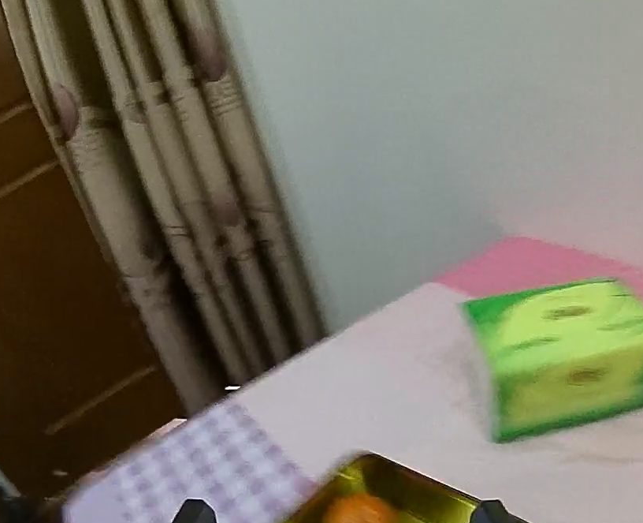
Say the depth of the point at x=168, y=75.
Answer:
About 99.4 cm from the camera.
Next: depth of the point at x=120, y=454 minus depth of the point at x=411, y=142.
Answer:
It's 54.3 cm deeper.
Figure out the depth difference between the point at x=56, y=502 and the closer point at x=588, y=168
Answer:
Roughly 67.0 cm.
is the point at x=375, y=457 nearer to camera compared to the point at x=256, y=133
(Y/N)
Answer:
Y
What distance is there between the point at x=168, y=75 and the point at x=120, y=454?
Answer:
About 102.8 cm.
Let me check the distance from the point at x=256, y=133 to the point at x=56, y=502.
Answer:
I get 115.4 cm.
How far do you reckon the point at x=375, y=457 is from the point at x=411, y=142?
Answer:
It comes to 54.2 cm.
